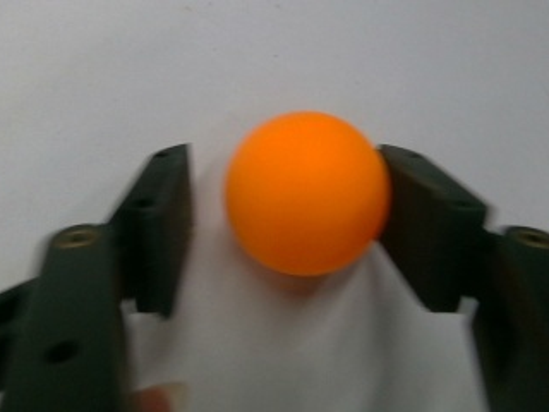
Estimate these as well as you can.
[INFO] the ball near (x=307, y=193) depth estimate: 3.2 inches
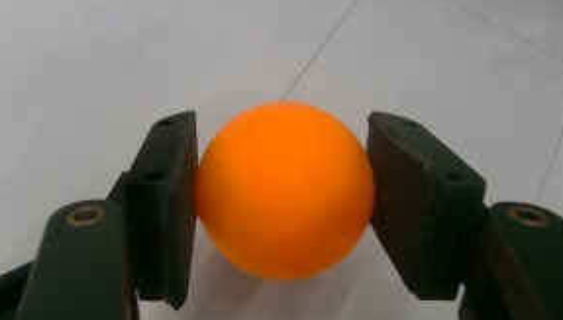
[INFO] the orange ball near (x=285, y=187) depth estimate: 3.2 inches
